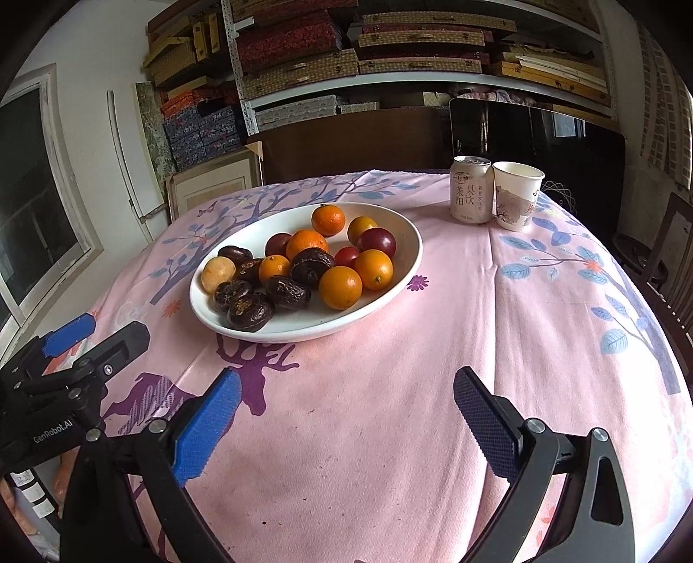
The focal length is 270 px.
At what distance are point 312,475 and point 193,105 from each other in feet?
5.575

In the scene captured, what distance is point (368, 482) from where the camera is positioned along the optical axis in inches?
5.07

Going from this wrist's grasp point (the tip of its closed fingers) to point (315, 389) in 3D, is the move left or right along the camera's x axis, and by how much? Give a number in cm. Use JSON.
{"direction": "left", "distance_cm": 2.5}

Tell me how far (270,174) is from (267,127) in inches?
9.92

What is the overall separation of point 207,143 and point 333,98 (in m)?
0.744

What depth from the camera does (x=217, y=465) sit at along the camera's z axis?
14.3 cm

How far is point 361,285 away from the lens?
0.226m

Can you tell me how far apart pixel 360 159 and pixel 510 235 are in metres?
0.940

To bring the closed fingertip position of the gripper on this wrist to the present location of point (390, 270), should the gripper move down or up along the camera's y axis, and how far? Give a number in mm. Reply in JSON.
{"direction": "up", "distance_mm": 58}

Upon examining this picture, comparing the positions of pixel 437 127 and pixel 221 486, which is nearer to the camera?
pixel 221 486

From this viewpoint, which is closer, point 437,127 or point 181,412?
point 181,412

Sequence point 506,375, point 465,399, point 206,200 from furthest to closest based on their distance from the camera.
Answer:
point 206,200, point 506,375, point 465,399

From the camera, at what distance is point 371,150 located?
3.383 ft

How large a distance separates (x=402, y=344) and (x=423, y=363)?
0.025 metres

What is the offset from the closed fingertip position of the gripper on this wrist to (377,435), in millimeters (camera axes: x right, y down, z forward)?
(17, 53, 24)

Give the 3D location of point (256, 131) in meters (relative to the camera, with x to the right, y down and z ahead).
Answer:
(-0.455, -0.806, 1.077)

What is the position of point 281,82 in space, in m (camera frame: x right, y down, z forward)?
(-0.298, -0.946, 0.879)

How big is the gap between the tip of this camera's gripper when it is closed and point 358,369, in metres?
0.070

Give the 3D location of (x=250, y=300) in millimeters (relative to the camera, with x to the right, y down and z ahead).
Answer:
(-87, 4, 225)

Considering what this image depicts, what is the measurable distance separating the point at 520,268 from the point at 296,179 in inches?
44.56

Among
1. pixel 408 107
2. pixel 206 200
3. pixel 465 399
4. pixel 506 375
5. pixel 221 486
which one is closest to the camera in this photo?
pixel 465 399

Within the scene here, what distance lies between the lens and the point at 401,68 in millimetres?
793

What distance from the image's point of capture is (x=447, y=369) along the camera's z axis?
18.0 centimetres

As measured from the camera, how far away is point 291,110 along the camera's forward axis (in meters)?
1.007

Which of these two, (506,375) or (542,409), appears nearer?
(542,409)

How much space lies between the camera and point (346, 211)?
1.190 feet

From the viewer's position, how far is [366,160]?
1061 mm
